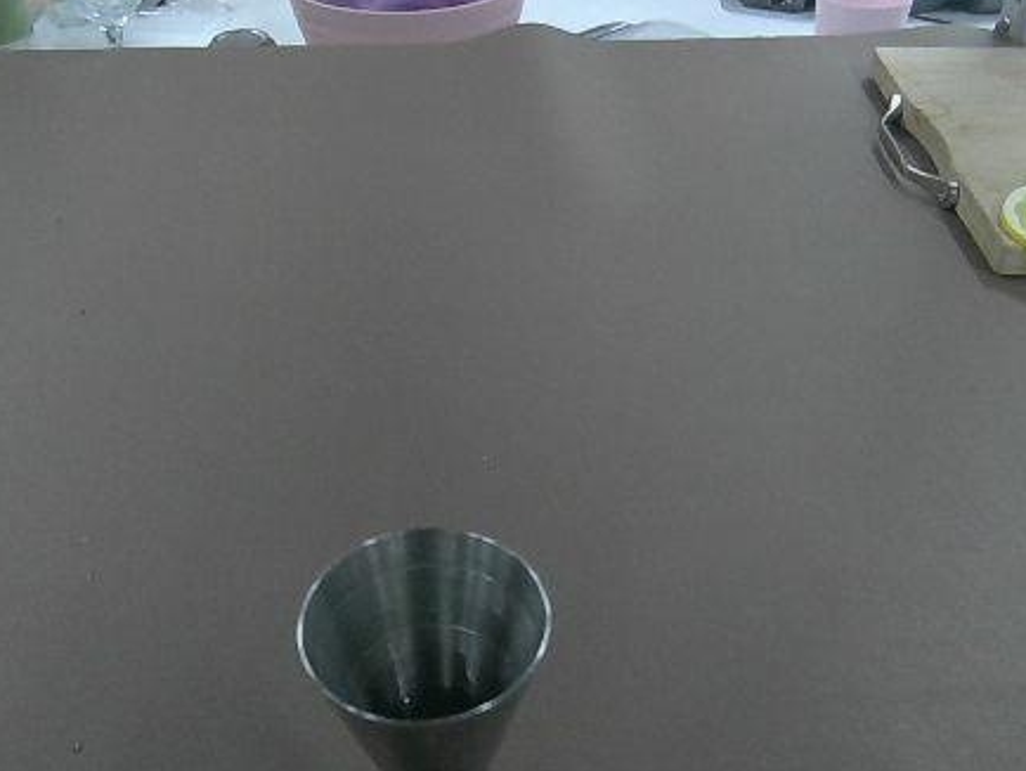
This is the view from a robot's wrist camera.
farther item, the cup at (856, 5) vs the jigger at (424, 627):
cup
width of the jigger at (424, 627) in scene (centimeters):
4.4
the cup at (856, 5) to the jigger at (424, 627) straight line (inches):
30.3
